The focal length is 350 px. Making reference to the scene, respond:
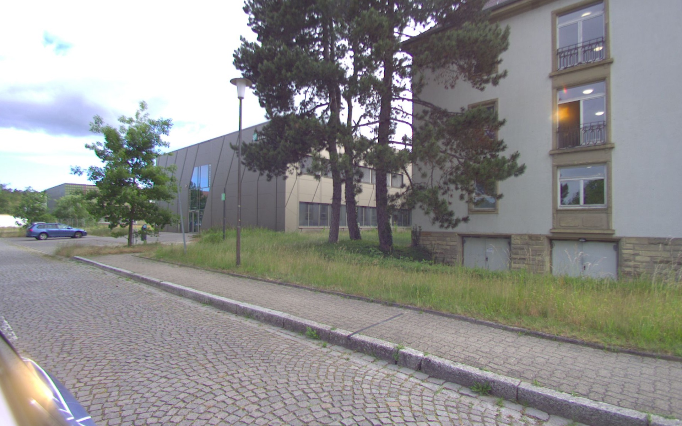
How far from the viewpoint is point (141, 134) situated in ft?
62.4

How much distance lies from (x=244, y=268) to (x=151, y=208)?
9.95 m

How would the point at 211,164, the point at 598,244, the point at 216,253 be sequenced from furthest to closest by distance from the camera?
the point at 211,164, the point at 598,244, the point at 216,253

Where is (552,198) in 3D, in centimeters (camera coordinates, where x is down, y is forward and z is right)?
(-60, 1610, 987)

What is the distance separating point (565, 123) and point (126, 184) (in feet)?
76.3

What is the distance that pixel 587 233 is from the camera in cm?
1511

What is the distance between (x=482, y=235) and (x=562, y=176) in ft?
14.4

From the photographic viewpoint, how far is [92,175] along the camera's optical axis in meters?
17.2

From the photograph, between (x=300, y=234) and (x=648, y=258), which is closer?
(x=648, y=258)

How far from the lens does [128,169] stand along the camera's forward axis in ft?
64.9

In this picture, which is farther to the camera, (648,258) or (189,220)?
(189,220)

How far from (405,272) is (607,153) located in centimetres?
1116

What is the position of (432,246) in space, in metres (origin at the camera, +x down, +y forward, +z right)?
(1.90, 19.99, 5.45)

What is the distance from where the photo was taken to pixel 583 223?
15.3 meters

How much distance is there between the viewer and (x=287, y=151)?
13.2m

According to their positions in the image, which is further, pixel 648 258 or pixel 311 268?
pixel 648 258

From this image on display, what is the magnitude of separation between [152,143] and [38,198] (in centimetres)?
3237

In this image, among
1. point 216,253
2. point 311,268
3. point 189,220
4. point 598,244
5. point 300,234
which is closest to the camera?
point 311,268

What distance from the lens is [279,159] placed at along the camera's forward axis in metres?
13.9

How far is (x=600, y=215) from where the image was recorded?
14878mm

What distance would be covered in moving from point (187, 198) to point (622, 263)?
39530 millimetres

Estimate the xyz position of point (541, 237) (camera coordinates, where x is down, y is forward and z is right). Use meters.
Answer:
(1.14, 16.32, 9.47)

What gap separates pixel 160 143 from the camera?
18.6 meters
